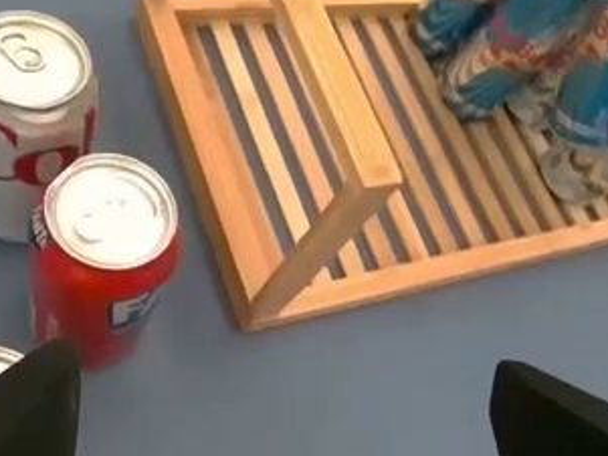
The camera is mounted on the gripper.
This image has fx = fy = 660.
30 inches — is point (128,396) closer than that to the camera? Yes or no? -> yes
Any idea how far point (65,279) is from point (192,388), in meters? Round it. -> About 0.13 meters.
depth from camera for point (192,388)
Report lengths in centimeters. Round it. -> Approximately 36 centimeters.
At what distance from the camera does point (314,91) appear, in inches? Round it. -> Roughly 11 inches.
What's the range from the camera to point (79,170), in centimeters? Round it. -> About 27 centimeters.
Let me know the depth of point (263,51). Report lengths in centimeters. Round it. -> Looks like 50 centimeters.
